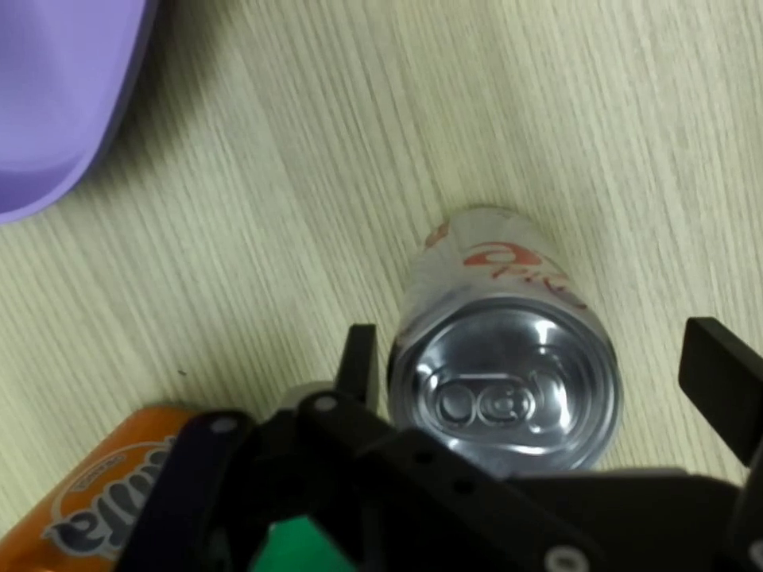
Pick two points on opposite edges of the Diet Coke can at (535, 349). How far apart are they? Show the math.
Actual size: about 5.4 cm
Edge pixels: (400, 318), (618, 369)
Size in pixels = sqrt((618 - 400)^2 + (369 - 318)^2) = 224 px
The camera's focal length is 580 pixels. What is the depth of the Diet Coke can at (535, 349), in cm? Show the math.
Depth = focal length * actual size / size in pixels = 580 * 5.4 / 224 = 14.0 cm
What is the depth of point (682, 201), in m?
0.223
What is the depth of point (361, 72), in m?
0.218
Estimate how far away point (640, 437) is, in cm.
25.3
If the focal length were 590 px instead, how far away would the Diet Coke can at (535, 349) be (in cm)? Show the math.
Depth = focal length * actual size / size in pixels = 590 * 5.4 / 224 = 14.2 cm
